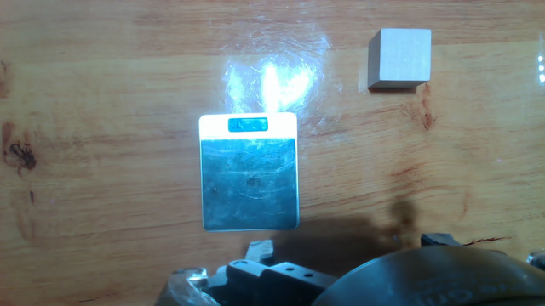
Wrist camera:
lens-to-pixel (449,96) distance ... 424 mm
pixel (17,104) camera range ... 423 mm
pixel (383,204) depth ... 427 mm
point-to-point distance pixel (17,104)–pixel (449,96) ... 473 mm
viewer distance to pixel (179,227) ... 428 mm
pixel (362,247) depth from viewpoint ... 427 mm
